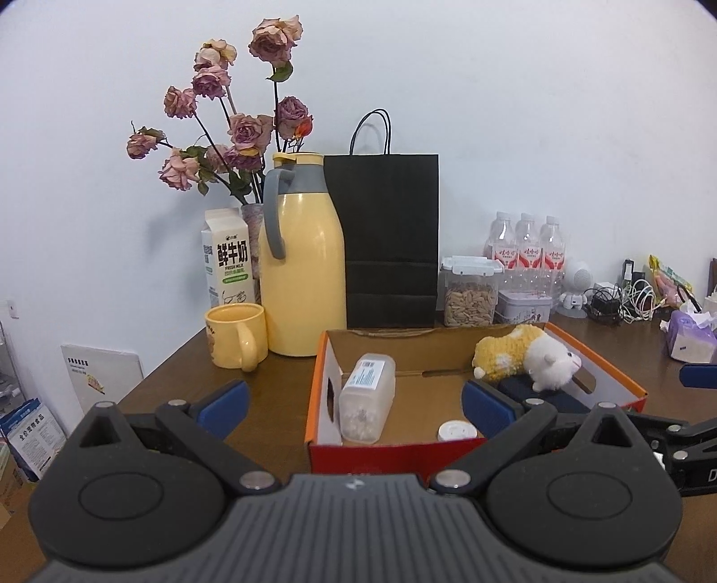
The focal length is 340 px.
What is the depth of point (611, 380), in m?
0.29
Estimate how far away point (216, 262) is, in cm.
54.8
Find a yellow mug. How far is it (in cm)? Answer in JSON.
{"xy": [235, 334], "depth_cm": 44.9}
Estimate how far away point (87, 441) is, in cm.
6.3
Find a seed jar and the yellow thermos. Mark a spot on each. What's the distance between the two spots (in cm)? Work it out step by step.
Seed jar: pixel (471, 296), depth ≈ 59.9 cm
Yellow thermos: pixel (300, 269), depth ≈ 48.0 cm
Offset across the image ≈ 29.6 cm
Depth offset = 59.9 - 48.0 = 11.9 cm
Total distance = √(offset across the image² + depth offset²) = √(29.6² + 11.9²) = 31.9 cm
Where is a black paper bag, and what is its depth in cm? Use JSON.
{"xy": [390, 242], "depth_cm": 60.6}
